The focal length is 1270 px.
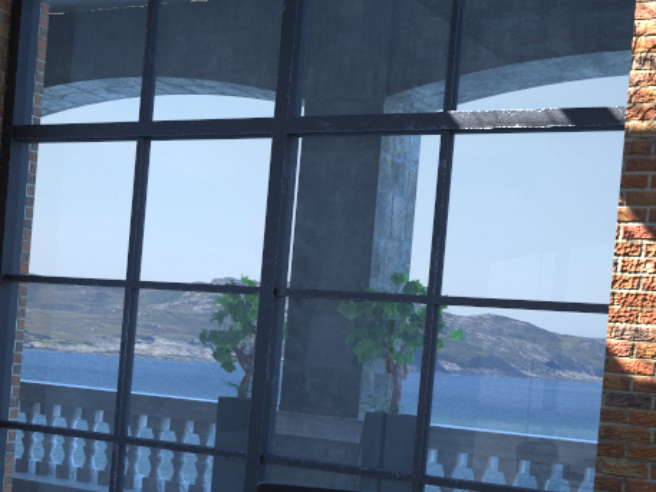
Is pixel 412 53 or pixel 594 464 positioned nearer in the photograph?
pixel 594 464

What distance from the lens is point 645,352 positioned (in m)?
5.04

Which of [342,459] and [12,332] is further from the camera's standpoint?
[12,332]

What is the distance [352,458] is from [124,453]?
135 centimetres

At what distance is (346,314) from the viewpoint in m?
6.17

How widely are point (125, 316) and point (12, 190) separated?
1.09 m

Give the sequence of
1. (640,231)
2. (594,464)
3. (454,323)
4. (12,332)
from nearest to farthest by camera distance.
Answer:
(640,231), (594,464), (454,323), (12,332)

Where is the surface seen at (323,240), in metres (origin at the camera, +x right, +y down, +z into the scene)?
(-0.02, -0.03, 6.28)

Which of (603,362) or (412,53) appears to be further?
(412,53)

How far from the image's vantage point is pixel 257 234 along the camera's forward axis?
254 inches

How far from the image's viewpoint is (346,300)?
6.18 metres

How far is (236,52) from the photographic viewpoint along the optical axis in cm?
663

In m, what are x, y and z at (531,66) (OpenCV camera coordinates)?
(0.90, -0.79, 5.90)

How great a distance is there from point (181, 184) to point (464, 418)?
1973mm

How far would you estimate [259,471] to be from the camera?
6224mm

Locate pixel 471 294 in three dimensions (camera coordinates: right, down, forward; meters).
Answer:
(0.65, 0.23, 5.90)

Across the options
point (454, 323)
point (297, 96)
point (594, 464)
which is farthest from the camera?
point (297, 96)

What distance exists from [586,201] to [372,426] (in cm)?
142

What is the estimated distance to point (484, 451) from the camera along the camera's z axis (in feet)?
19.0

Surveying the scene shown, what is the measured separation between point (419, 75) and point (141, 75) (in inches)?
63.6

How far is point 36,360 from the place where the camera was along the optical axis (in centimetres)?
701

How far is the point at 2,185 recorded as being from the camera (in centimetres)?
715

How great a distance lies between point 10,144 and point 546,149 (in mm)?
3059
